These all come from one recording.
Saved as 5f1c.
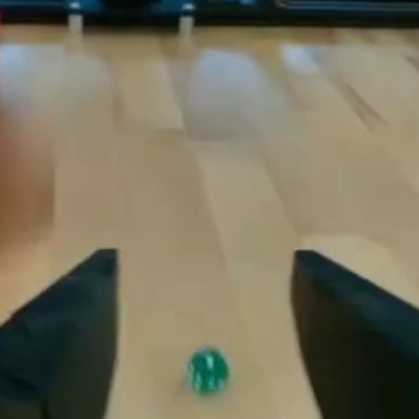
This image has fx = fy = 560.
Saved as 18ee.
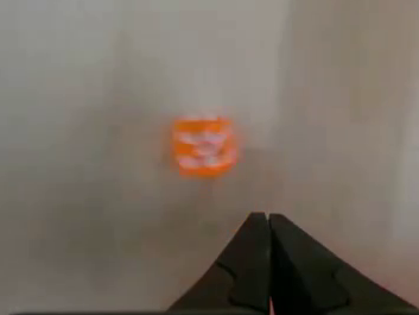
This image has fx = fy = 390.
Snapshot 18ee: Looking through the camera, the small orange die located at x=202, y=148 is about 10.9 centimetres away.
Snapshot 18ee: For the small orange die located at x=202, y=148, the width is 1.9 centimetres.
